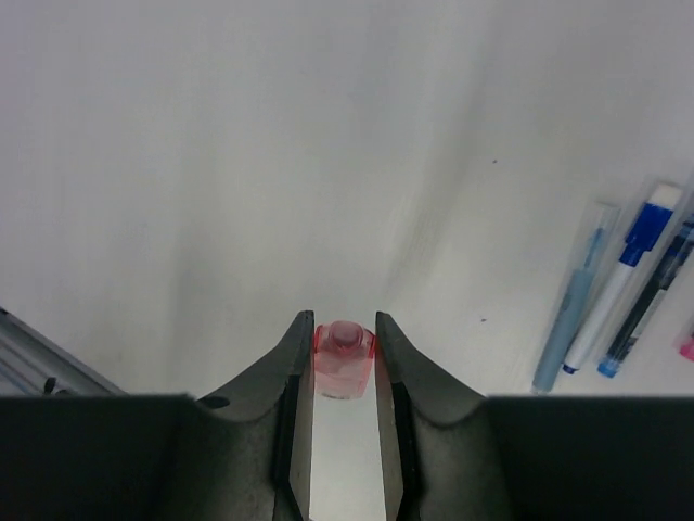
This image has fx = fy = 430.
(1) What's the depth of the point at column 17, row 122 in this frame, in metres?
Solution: Estimated at 0.477 m.
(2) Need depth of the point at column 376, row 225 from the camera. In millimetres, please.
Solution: Looks like 295 mm.
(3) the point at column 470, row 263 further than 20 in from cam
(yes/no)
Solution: No
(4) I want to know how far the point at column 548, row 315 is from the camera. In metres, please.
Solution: Somewhere near 0.254 m.
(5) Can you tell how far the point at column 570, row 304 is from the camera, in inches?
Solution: It's about 9.5 in away.
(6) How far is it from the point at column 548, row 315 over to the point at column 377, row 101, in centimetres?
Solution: About 17.3 cm.
